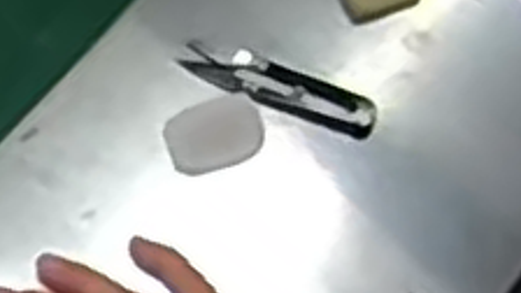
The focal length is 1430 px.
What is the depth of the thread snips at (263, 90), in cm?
72.0
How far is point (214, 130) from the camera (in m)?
0.704
